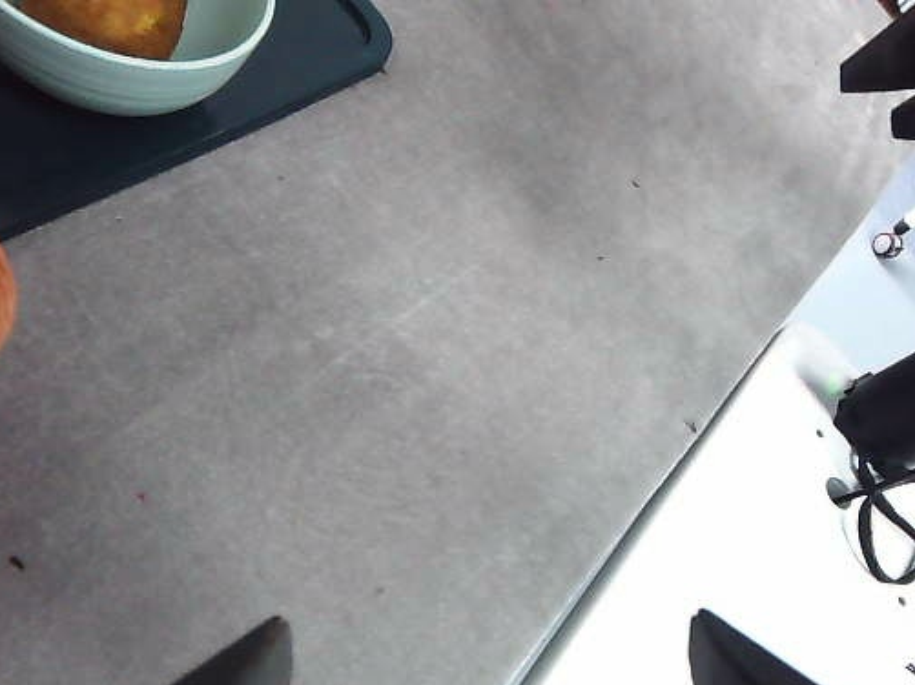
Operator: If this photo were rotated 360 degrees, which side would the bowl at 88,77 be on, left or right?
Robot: Left
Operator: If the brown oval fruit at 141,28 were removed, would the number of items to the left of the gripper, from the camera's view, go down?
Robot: Yes
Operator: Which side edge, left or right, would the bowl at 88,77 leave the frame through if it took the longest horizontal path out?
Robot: Right
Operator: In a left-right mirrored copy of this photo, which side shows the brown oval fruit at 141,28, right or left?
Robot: Right
